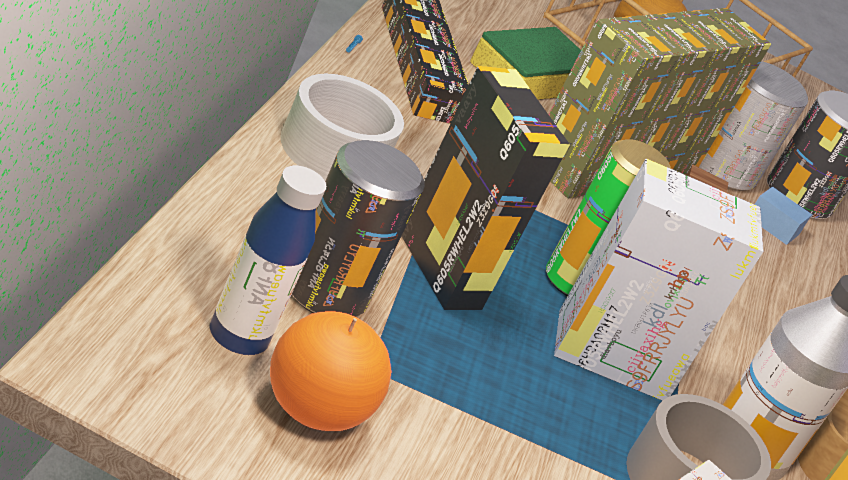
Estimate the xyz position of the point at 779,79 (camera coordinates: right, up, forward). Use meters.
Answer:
(0.343, 0.155, 1.538)

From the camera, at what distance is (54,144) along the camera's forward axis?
1.311 metres

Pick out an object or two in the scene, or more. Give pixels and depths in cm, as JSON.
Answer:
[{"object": "box", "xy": [653, 88], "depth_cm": 139.5}, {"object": "bottle", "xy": [268, 264], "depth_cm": 105.5}]

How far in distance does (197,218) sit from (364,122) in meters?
0.219

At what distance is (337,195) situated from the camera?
1.113 m

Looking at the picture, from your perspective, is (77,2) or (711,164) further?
(711,164)

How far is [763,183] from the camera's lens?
5.262 feet

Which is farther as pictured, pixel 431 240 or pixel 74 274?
pixel 74 274

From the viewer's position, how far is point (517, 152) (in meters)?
1.152

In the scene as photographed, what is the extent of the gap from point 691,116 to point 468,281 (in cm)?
36.8

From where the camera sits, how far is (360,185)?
109.9 centimetres

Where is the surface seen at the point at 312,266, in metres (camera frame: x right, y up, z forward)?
(-0.080, -0.019, 1.145)

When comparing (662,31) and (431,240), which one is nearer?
(431,240)

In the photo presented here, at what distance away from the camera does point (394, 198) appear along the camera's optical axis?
1.103 metres

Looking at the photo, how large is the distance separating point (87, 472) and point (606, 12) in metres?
0.801

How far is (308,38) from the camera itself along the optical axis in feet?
9.434

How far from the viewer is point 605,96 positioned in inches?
54.48

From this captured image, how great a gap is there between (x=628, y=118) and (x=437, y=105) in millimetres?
172
